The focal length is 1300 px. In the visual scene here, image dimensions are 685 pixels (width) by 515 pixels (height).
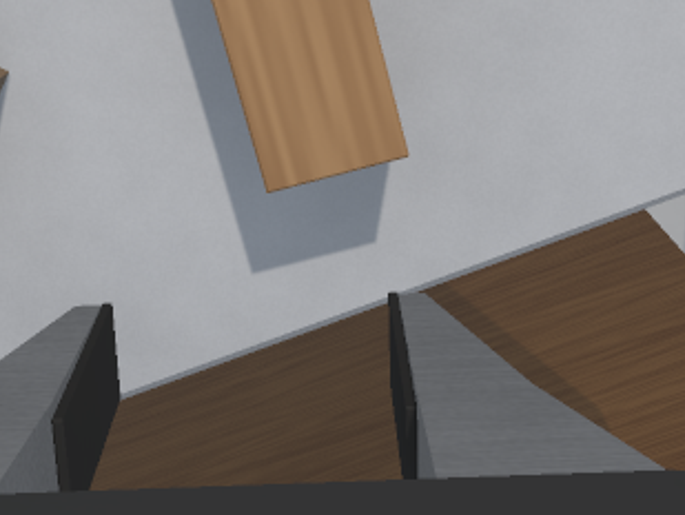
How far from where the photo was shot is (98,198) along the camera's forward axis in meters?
0.280

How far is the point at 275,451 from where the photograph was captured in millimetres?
921

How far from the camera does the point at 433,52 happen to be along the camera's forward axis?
10.66 inches

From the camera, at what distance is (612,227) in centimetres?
108.5

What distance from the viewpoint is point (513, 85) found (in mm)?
273
